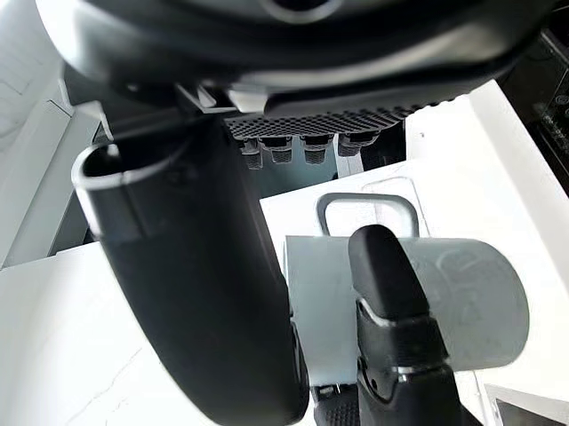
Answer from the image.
closer to camera: pixel (48, 357) or pixel (344, 345)?

Of pixel (48, 357) and pixel (344, 345), nearest the camera position is pixel (344, 345).

Distance of pixel (401, 306) from the lens?

The picture puts pixel (401, 306) at a depth of 8.7 centimetres.

Guess how far pixel (476, 358) is from the lens.

Pixel (476, 358) sits 11.3 centimetres from the camera.

Pixel (398, 388) — depth?

The distance from the camera to pixel (398, 388) is 7.9 centimetres.

In this image, is pixel (334, 240) over 6 centimetres away from the camera?

yes

Find the distance between pixel (465, 347) and the camera.

The camera is separated from pixel (465, 347) by 11.3 centimetres.

I want to know how far pixel (476, 358) is from pixel (398, 388).

Pixel (398, 388) lies at a distance from pixel (476, 358) of about 5.9 centimetres.

